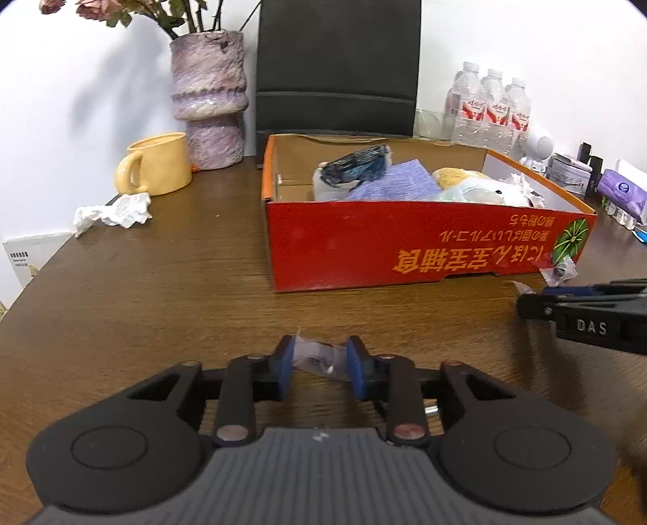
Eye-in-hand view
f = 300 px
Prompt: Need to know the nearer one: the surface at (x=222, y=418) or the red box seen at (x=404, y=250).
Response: the surface at (x=222, y=418)

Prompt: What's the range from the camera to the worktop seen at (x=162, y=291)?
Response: 213mm

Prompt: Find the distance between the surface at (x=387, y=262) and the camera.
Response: 207mm

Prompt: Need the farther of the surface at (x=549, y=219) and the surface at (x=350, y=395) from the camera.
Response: the surface at (x=549, y=219)

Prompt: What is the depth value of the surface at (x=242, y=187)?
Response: 396mm

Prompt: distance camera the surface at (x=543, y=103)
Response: 488mm

